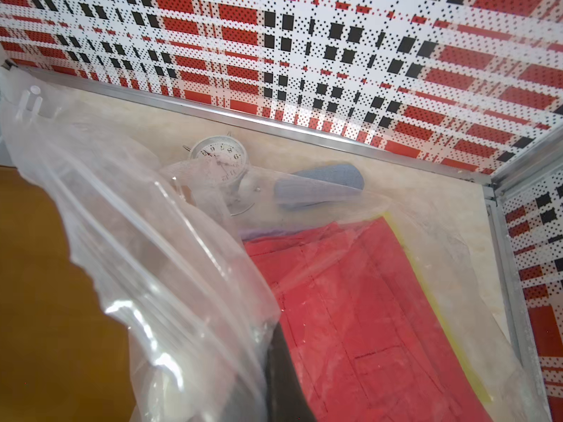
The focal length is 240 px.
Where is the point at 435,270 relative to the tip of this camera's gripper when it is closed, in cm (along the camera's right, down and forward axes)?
(26.3, 4.3, 32.6)

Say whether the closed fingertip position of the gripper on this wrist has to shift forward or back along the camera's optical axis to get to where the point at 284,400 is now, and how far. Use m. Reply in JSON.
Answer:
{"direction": "back", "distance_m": 0.034}

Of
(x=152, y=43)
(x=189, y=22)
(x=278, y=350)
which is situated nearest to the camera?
(x=278, y=350)

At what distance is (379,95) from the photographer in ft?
1.511

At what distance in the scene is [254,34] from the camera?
408mm

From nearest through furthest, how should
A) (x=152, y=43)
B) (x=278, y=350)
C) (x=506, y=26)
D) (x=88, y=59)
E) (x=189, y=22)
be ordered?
(x=278, y=350) < (x=506, y=26) < (x=189, y=22) < (x=152, y=43) < (x=88, y=59)

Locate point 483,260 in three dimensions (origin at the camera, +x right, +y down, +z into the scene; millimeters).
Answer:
(349, 81, 449)

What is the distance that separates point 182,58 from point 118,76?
0.642 feet

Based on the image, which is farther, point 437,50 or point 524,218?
point 524,218

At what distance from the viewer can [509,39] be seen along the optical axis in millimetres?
354

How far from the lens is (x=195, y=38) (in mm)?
429

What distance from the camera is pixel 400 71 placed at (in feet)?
1.369

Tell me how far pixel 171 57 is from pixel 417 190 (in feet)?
1.841

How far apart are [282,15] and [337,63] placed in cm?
11.9

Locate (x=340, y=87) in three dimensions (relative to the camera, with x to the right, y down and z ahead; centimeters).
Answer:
(11.1, -22.0, 46.2)

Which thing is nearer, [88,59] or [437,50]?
[437,50]

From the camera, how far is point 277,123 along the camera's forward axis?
0.543 meters

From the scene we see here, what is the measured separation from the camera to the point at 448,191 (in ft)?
1.650

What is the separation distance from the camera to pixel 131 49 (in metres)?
0.466

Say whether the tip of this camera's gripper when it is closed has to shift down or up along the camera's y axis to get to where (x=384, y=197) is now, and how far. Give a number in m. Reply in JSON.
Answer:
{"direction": "up", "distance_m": 0.073}

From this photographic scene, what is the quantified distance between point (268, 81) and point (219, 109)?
0.464 ft

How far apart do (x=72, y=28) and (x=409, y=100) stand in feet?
2.244

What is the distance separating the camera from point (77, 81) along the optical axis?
21.45 inches

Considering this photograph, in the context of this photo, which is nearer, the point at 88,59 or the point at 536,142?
the point at 536,142

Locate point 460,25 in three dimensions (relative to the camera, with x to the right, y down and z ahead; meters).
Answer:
(0.247, -0.242, 0.351)

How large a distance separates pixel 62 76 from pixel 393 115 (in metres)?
0.792

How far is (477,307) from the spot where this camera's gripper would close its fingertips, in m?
0.446
